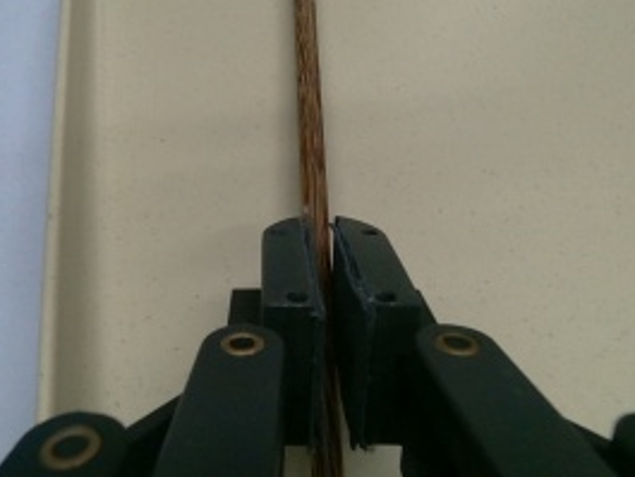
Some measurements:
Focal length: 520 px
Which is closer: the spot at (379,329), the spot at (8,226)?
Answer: Of the spot at (379,329) and the spot at (8,226), the one in front from the camera's view is the spot at (379,329).
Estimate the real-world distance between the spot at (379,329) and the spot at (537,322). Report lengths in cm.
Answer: The direct distance between the spot at (379,329) and the spot at (537,322) works out to 6.2 cm.
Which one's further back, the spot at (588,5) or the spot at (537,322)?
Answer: When the spot at (588,5) and the spot at (537,322) are compared by camera distance, the farther is the spot at (588,5).
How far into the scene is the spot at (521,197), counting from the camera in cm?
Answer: The camera is separated from the spot at (521,197) by 13.7 cm.
